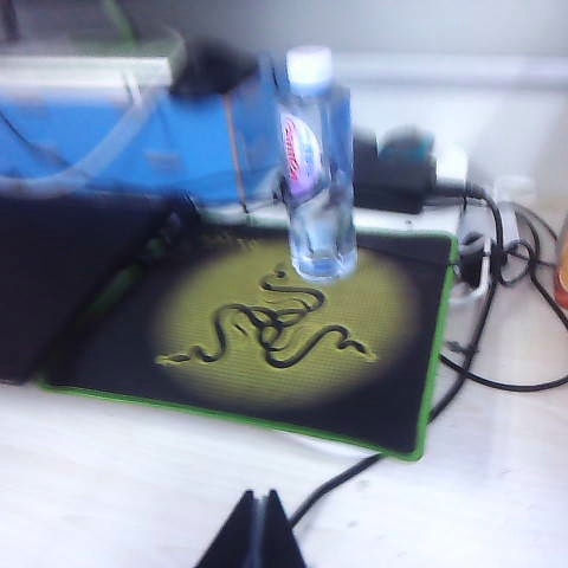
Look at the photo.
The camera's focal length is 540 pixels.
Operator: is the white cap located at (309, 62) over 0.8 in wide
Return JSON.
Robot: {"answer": true}
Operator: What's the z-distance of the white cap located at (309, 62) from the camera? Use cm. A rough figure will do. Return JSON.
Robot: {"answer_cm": 37}
